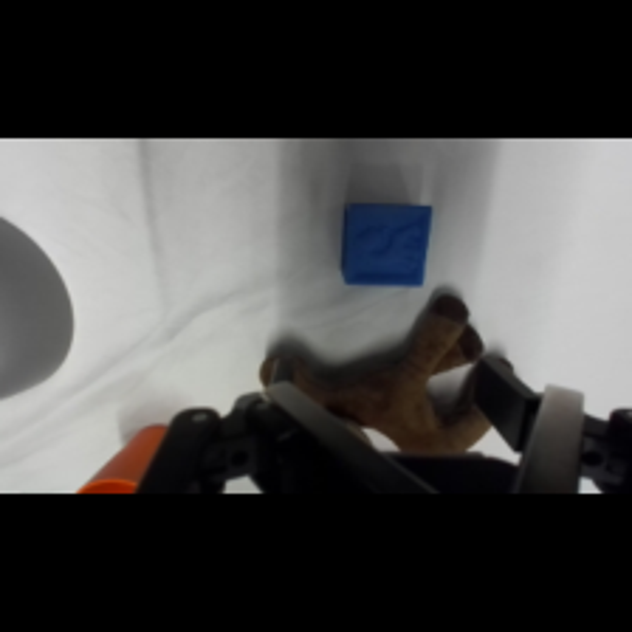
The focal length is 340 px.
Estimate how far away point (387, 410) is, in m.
0.276
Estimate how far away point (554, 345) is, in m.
0.313
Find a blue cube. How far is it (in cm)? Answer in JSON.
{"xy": [387, 244], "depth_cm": 24.1}
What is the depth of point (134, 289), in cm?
29.5
